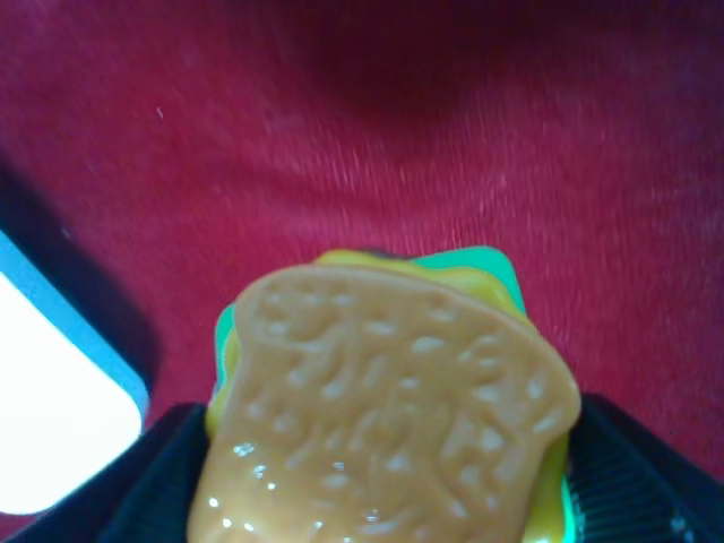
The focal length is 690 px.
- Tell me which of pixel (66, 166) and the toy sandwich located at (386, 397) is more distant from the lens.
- pixel (66, 166)
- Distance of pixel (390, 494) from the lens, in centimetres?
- 8.7 cm
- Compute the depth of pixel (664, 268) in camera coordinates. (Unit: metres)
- 0.226 m
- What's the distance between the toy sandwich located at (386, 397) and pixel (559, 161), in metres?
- 0.147 m
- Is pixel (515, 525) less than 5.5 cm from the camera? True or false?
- false
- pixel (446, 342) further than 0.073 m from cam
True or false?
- true
